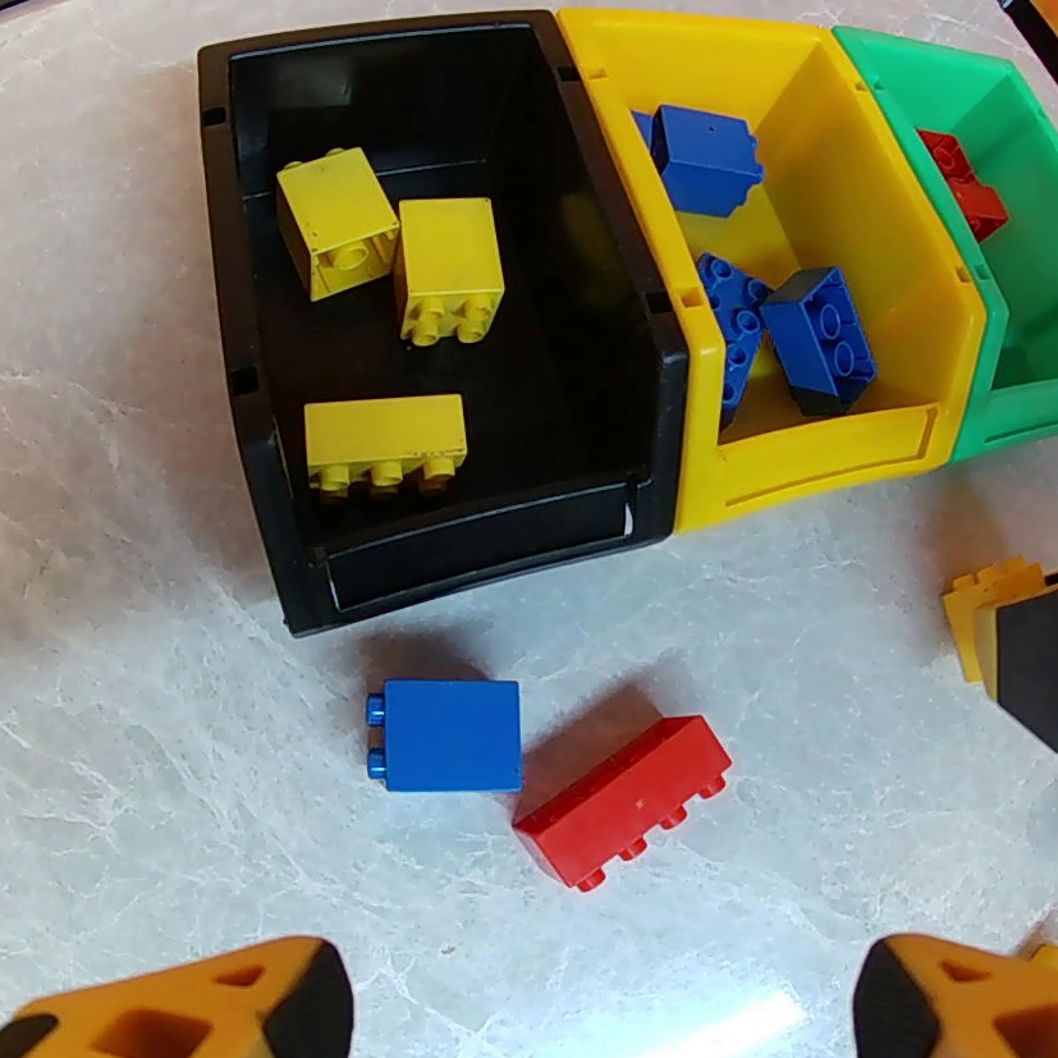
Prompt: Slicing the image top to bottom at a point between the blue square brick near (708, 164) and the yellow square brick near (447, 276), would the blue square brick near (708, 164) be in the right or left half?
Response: right

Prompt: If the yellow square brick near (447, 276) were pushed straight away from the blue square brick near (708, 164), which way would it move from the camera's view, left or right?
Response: left

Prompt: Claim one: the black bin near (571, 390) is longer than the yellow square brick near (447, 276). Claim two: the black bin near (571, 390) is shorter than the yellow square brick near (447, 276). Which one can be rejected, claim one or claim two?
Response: claim two

